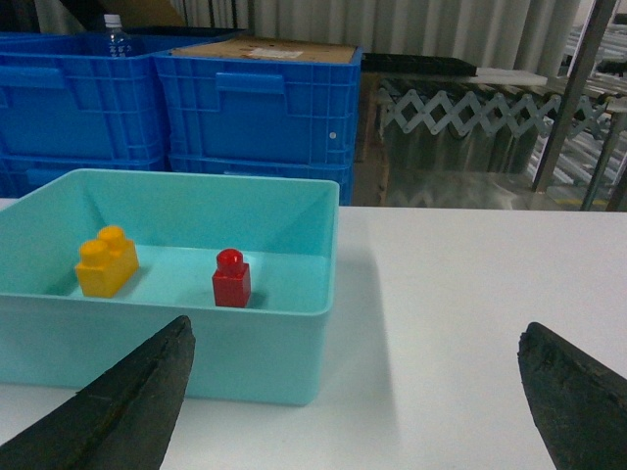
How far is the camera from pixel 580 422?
3.11 inches

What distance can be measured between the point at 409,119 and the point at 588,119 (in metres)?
0.665

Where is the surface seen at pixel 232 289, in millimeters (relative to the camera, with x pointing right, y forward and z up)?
(-87, 384, -45)

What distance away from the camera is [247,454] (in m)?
0.275

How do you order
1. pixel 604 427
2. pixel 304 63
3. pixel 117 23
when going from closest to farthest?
1. pixel 604 427
2. pixel 304 63
3. pixel 117 23

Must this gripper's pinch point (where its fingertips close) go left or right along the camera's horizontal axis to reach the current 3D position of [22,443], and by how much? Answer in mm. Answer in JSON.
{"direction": "left", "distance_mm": 54}

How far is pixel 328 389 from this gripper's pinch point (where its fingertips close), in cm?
24.3

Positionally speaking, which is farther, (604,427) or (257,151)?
(257,151)

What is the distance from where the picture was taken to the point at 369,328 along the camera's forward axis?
38.7 centimetres

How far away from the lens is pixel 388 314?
406 millimetres

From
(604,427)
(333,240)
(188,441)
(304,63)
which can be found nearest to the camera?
(604,427)

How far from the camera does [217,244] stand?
1.612ft

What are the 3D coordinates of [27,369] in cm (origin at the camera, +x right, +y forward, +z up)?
(-22.0, 29.3, -9.4)

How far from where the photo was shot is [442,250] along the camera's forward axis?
0.523m

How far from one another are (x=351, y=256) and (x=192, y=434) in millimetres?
280

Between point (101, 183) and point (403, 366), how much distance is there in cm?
39.6

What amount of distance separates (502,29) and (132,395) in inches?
87.24

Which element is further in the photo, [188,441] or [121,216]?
[121,216]

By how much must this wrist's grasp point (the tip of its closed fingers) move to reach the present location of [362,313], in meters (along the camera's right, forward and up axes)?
(0.034, 0.304, -0.050)

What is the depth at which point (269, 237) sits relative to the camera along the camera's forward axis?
0.483 meters

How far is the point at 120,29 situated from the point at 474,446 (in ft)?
3.234

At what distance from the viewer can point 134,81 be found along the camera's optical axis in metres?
0.583

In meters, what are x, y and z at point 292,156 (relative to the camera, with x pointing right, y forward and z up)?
(-0.048, 0.648, 0.145)

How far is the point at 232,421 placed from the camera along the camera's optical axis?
296 millimetres

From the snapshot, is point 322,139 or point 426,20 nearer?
point 322,139

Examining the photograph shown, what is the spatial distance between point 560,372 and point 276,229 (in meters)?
0.410

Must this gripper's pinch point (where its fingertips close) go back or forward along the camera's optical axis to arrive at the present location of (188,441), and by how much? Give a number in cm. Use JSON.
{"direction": "forward", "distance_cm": 18.1}
